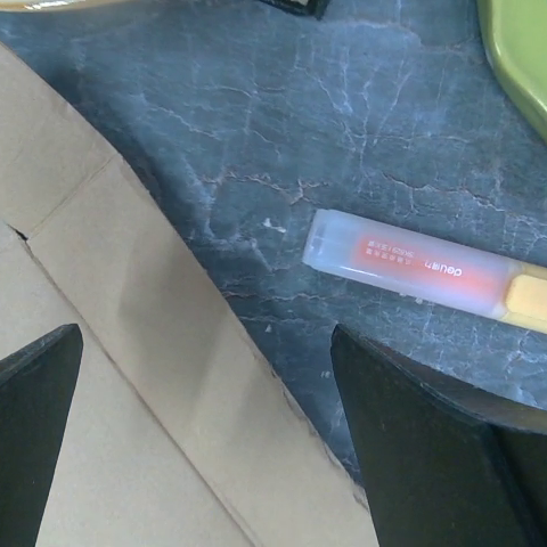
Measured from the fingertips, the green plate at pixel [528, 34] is 15.2 centimetres away.
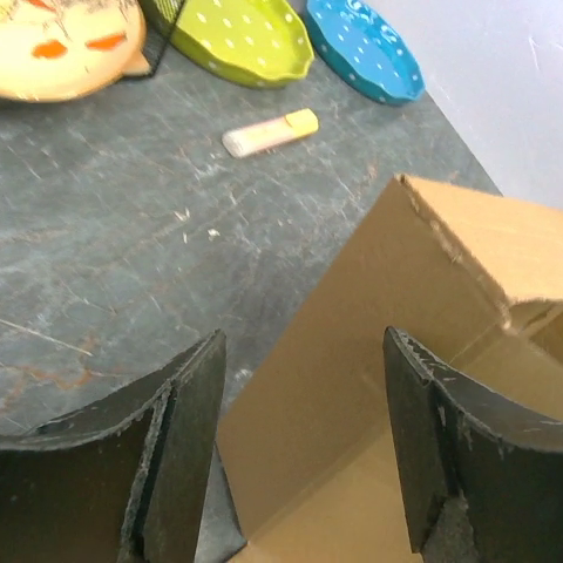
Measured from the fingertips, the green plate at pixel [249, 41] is 40.5 centimetres away.
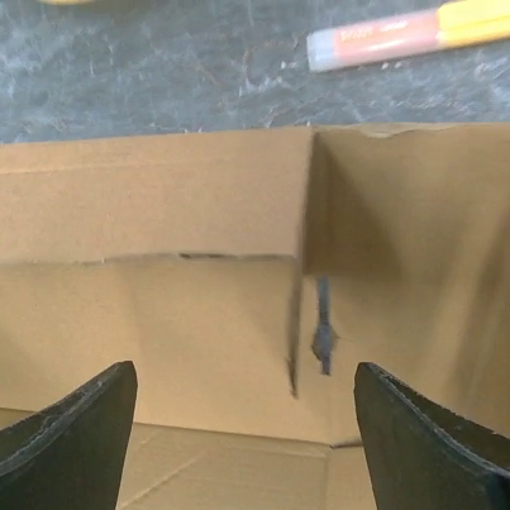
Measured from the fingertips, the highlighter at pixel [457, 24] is 23.7 centimetres away.
